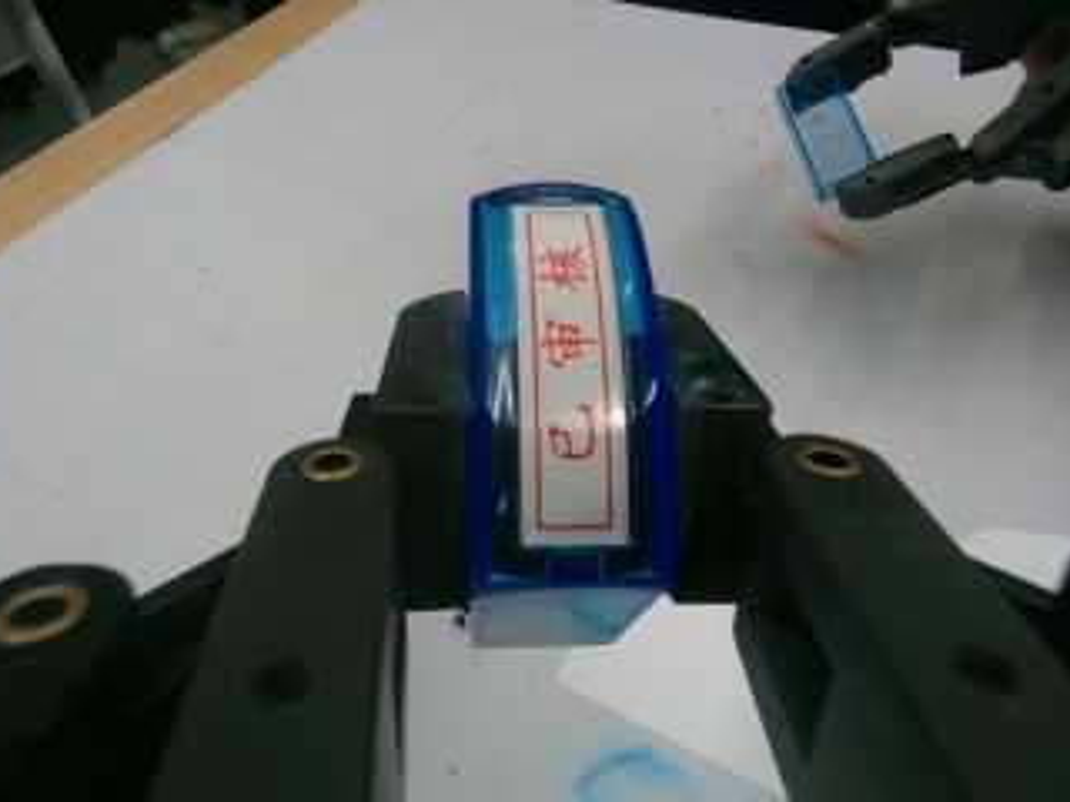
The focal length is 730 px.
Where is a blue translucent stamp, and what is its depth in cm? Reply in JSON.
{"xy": [570, 419], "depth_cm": 8.8}
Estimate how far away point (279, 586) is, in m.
0.060
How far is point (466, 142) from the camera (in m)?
0.417
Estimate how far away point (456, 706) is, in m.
0.216
